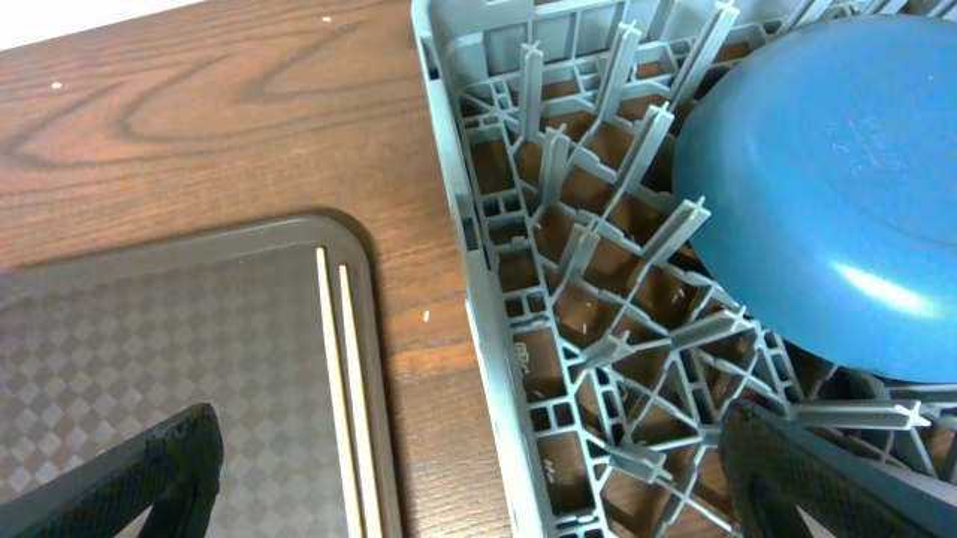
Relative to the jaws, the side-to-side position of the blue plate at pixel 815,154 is 15.5 cm to the right.
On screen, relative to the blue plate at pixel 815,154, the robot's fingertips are lower.
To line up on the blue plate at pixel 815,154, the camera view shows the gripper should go up.
